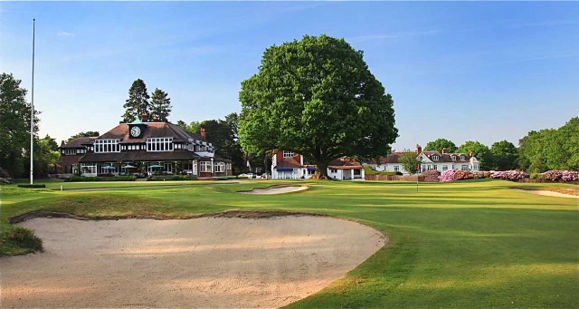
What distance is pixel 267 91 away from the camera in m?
50.8

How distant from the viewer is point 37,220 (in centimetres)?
1584

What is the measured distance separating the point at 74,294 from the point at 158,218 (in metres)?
8.14

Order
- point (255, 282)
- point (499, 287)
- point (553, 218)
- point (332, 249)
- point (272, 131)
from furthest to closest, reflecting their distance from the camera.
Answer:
point (272, 131), point (553, 218), point (332, 249), point (255, 282), point (499, 287)

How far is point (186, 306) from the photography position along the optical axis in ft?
25.3

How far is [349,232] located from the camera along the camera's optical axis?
13133mm

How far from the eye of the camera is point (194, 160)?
232ft

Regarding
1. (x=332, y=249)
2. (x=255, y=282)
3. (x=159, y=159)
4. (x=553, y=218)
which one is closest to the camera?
(x=255, y=282)

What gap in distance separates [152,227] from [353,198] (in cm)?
1211

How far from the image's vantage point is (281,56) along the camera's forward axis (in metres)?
51.8

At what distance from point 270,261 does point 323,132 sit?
3795 centimetres

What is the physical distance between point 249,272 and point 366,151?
43.9 metres

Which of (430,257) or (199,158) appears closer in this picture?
(430,257)

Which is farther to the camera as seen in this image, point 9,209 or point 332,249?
point 9,209

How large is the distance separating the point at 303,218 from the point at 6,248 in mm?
8856

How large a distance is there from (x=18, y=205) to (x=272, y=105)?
34.3 metres

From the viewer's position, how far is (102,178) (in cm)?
6088

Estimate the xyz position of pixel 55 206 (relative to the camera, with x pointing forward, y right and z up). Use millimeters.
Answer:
(17500, -9390, -2071)

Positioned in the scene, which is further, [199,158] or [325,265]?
[199,158]

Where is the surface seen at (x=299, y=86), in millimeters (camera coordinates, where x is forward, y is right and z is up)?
(49188, 1174, 7658)

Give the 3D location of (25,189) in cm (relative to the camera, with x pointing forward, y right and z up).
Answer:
(2784, -1685, -225)

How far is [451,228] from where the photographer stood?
13031 millimetres

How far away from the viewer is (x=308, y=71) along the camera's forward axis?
4966 centimetres
